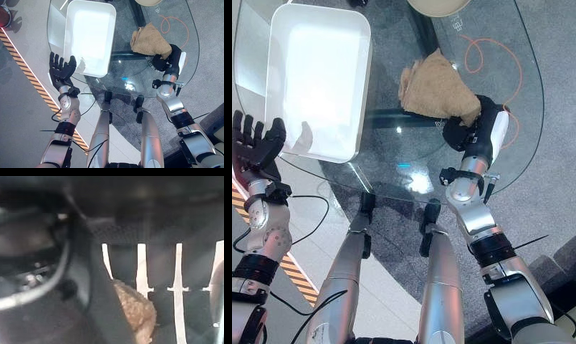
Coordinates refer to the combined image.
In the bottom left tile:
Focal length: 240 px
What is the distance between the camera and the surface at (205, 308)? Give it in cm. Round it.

About 11 centimeters from the camera.

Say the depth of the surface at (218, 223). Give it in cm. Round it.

Close to 6 centimeters.

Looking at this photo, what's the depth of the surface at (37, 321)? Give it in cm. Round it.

It's about 5 centimeters away.

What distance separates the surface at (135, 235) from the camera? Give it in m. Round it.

It's about 0.07 meters away.

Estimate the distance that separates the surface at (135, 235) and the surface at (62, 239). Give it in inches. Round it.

roughly 1 inch

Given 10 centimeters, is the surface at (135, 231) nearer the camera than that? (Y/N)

Y

